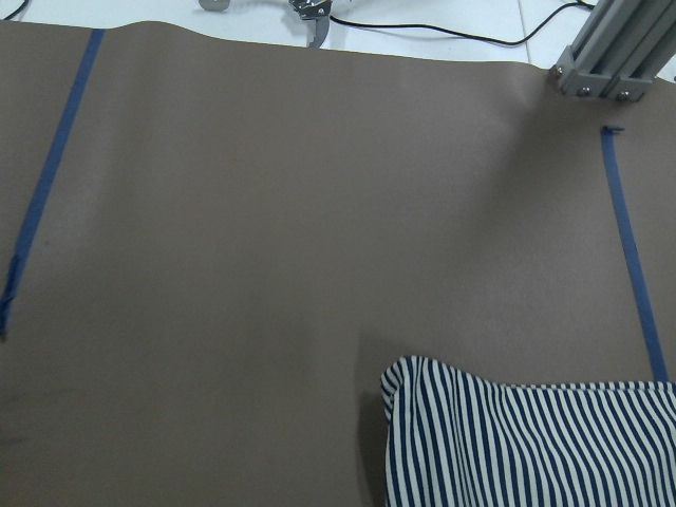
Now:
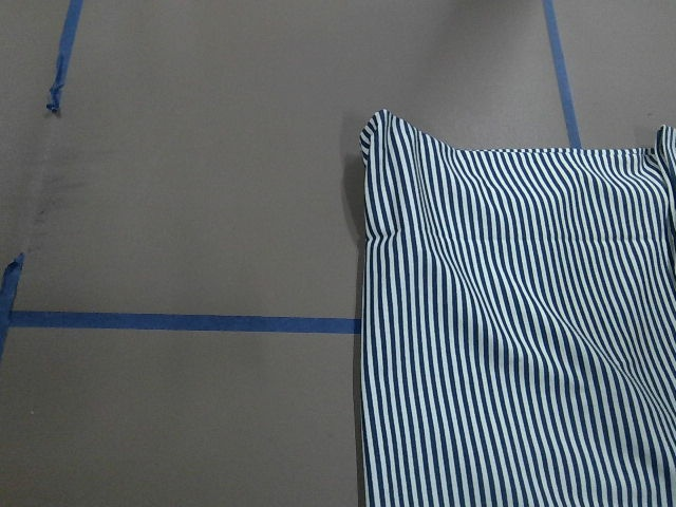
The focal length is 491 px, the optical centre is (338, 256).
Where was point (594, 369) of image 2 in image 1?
out of view
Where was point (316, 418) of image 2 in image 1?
out of view
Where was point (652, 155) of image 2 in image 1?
out of view
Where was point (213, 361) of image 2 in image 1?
out of view
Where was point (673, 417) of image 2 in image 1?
out of view
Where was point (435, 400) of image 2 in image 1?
out of view
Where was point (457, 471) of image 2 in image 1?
out of view
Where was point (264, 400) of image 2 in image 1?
out of view
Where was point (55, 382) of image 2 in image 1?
out of view
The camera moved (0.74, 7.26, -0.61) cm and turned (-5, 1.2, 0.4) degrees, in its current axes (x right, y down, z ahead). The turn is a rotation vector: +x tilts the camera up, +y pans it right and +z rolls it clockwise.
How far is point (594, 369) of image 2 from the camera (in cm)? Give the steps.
Match in image 1: out of view, so can't triangulate
Estimated depth ≈ 31.6 cm
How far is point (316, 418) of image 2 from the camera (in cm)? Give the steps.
Match in image 1: out of view, so can't triangulate
Estimated depth ≈ 30.0 cm
